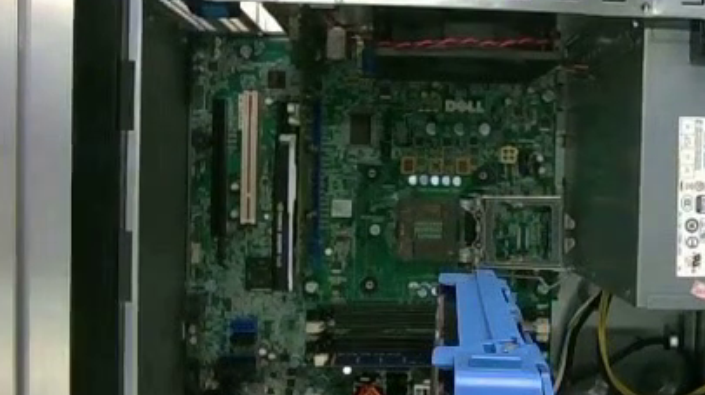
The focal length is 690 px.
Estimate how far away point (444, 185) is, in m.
0.47
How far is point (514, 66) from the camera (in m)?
0.36
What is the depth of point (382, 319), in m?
0.46
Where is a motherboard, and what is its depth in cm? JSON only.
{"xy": [347, 181], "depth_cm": 46.2}
